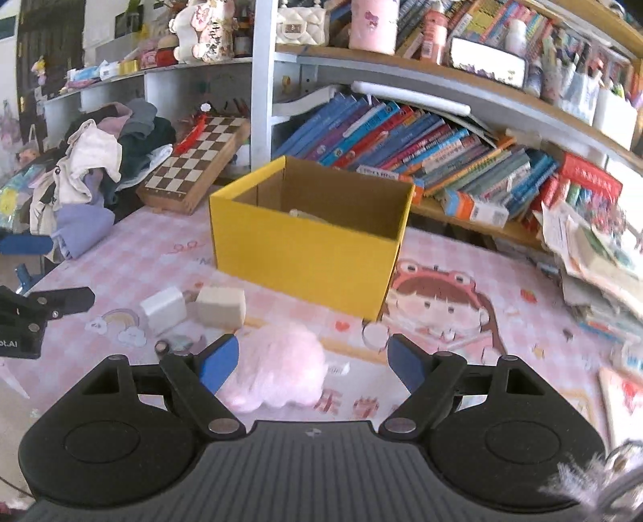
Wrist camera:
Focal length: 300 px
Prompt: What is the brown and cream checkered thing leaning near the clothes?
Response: A wooden chessboard

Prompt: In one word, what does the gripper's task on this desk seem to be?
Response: Tidying

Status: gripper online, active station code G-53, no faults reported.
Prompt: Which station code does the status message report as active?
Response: The active station code is G-53.

Prompt: Which of point (213, 308) or the pink fluffy toy located at (277, 366) is the shorter distance from the camera?
Response: The pink fluffy toy located at (277, 366) is nearer.

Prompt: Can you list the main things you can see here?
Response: There is an open yellow box, a fluffy pink item, two small whitish blocks, a checkered board, a pile of clothes and shelves full of books.

